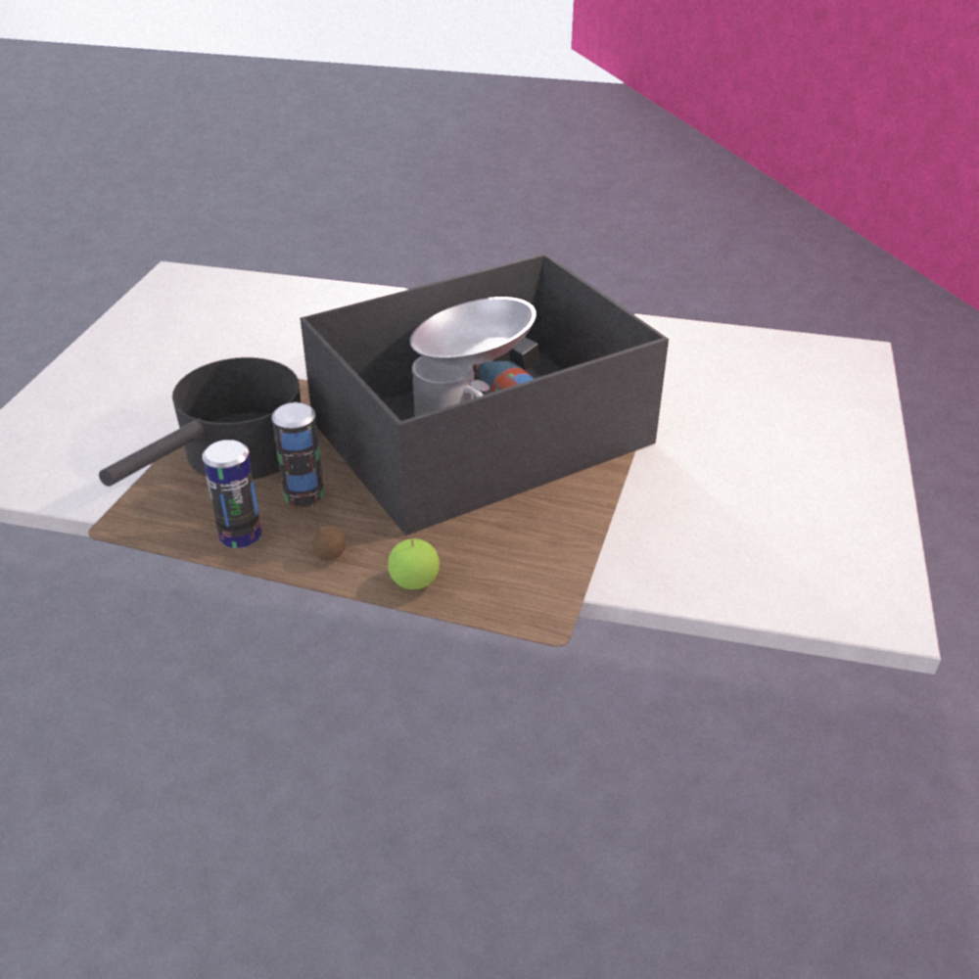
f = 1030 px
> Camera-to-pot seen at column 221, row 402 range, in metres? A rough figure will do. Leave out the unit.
1.5
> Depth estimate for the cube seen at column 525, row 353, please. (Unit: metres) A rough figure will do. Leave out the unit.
1.5
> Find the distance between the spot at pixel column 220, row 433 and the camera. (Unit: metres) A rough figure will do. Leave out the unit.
1.3
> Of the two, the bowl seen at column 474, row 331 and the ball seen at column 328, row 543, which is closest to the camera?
ball
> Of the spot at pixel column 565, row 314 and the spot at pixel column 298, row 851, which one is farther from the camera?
spot at pixel column 298, row 851
